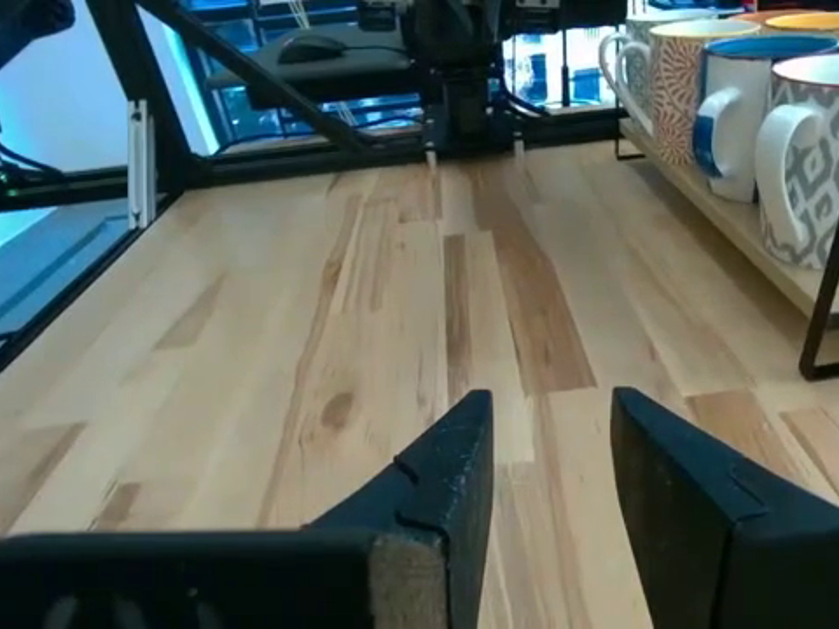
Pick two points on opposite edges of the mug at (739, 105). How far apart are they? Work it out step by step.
Physical size ≈ 11.0 cm
Edge pixels: (704, 171), (779, 35)
Apparent size = √((779 - 704)² + (171 - 35)²) = 155 px
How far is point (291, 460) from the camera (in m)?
0.30
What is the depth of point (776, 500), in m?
0.06
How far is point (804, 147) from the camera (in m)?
0.29
